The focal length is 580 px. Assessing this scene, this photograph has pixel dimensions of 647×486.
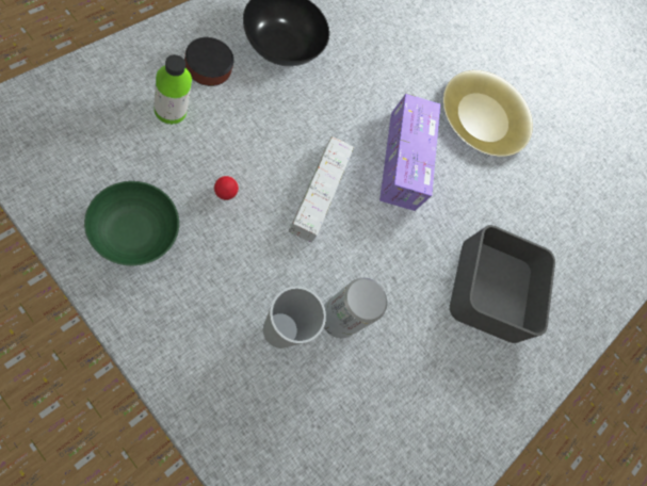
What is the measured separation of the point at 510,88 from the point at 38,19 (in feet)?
5.225

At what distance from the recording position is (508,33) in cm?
128.3

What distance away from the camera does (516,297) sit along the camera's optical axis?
1.047 metres

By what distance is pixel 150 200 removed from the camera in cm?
89.3

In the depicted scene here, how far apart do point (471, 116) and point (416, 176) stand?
258 mm

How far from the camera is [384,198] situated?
1.025 metres

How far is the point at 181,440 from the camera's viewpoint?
0.808 m

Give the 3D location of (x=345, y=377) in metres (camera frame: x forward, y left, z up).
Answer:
(0.908, -0.034, -0.208)

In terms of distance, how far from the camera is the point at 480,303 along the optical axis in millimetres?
1021

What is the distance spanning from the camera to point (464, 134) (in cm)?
112.6

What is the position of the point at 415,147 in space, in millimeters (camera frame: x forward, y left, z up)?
(1013, -160, 166)

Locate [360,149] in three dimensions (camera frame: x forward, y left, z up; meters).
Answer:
(1.062, -0.068, 0.171)

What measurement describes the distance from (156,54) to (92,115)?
166 millimetres

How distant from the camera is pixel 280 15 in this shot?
109.5 cm

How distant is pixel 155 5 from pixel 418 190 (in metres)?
1.545

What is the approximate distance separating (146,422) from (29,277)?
0.530m

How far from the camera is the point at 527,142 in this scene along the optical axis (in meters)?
1.155

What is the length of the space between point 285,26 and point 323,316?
1.956 feet
